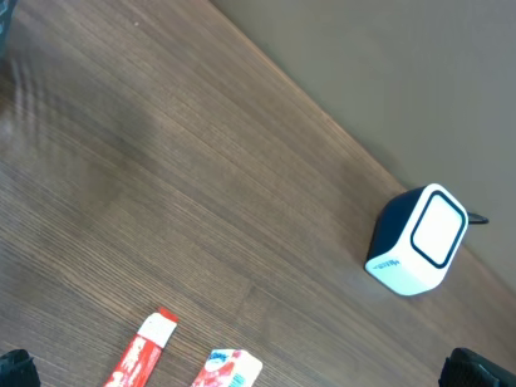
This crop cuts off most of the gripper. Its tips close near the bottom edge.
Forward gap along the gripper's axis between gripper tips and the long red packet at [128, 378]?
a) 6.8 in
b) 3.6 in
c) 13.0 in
a

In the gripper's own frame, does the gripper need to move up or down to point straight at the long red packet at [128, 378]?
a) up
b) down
b

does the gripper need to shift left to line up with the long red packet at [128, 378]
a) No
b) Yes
b

